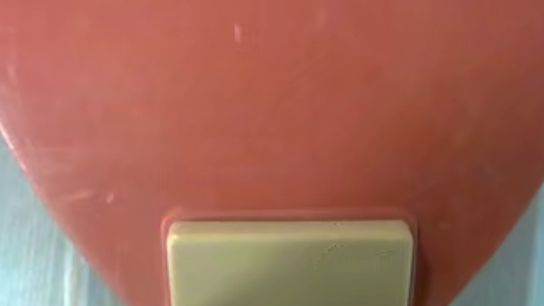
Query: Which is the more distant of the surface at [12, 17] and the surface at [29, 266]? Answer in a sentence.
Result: Depth comparison of the surface at [12, 17] and the surface at [29, 266]: the farther is the surface at [29, 266].
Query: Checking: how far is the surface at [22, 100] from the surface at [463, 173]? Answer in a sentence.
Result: The vector from the surface at [22, 100] to the surface at [463, 173] has a length of 0.060 m.
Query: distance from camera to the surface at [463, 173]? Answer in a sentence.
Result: The surface at [463, 173] appears at a camera distance of 0.075 m.
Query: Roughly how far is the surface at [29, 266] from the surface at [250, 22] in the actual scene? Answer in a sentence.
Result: Taking depth into account, the surface at [29, 266] and the surface at [250, 22] are 0.168 m apart.
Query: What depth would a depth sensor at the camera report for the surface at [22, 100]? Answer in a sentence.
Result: The surface at [22, 100] lies at roughly 0.073 m from the camera.
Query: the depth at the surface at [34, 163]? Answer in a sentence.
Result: In camera coordinates, the surface at [34, 163] has a depth of 0.076 m.
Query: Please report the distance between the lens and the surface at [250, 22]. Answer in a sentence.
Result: The range from the camera to the surface at [250, 22] is 0.069 m.
